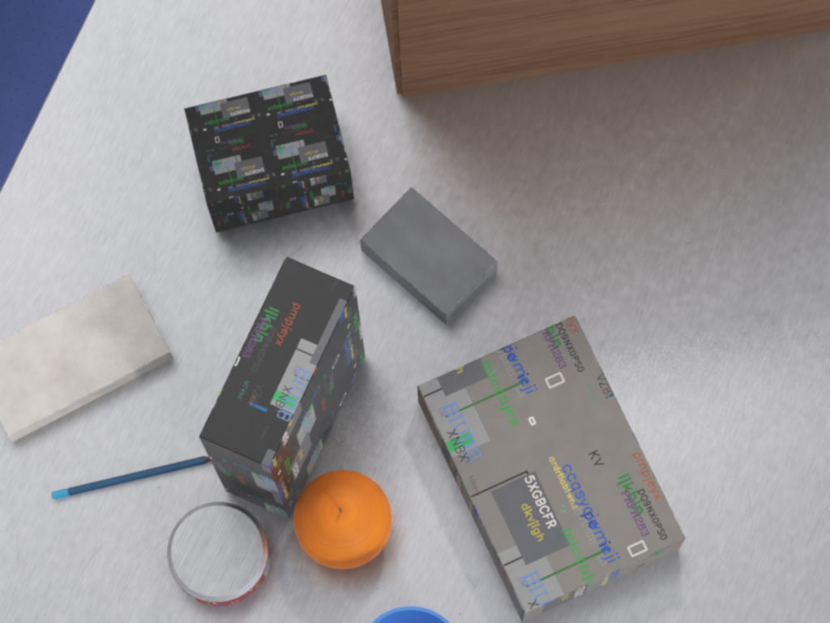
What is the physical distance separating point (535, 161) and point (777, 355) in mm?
276

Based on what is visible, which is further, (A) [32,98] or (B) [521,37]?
(A) [32,98]

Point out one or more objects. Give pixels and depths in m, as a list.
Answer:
- can [218, 554]: 1.895 m

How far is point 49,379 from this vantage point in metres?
1.950

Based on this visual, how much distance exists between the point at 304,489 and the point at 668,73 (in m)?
0.507

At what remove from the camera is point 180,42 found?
205.6 cm

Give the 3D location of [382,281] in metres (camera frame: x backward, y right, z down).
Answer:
(-1.993, -0.028, -0.027)

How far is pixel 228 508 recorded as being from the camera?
6.250 feet

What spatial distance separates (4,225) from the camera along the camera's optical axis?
2012 millimetres

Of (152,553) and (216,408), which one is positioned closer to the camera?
(216,408)

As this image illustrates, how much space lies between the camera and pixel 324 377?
1804 millimetres

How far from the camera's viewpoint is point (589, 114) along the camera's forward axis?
2032mm

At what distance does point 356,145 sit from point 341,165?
9.3 centimetres

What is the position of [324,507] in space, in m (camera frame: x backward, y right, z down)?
(-1.864, -0.075, 0.161)

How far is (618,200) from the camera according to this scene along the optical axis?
201.0 centimetres

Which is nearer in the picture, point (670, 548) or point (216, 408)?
point (216, 408)

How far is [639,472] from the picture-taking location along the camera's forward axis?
188.5cm

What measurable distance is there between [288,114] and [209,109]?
0.069 m
